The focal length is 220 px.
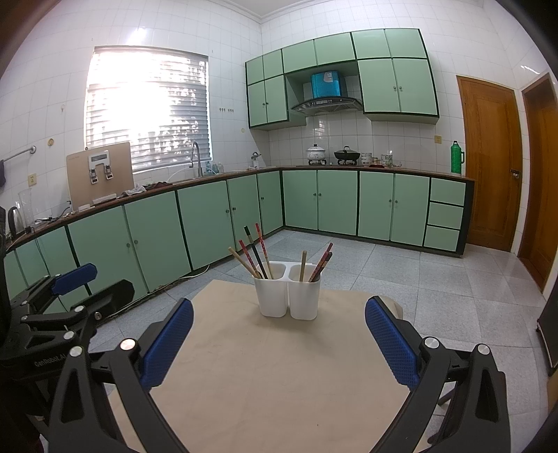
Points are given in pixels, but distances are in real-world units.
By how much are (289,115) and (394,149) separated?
1301 millimetres

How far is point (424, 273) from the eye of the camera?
56.90 inches

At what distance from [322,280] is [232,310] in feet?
3.657

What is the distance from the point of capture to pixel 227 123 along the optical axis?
2.323m

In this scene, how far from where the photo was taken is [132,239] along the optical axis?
3.951 feet

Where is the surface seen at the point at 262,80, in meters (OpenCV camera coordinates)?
(-0.217, -2.031, 2.223)

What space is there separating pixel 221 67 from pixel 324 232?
246.4 centimetres

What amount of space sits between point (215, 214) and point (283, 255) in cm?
73.0

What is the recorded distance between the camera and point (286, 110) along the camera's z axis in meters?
2.231

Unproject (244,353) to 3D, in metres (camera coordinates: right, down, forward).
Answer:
(-0.071, 0.239, 0.391)

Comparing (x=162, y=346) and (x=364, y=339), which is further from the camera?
(x=364, y=339)

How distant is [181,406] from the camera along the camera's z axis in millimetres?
258

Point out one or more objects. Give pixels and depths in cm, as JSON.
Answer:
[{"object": "beige table", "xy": [272, 376], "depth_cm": 33.5}, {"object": "white two-compartment holder", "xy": [287, 294], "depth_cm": 47.6}]

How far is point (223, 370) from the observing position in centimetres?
34.8

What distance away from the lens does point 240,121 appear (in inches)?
97.03

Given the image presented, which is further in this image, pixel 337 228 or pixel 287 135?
pixel 287 135

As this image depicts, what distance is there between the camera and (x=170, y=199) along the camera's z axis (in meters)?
1.406

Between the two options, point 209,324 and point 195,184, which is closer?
point 209,324
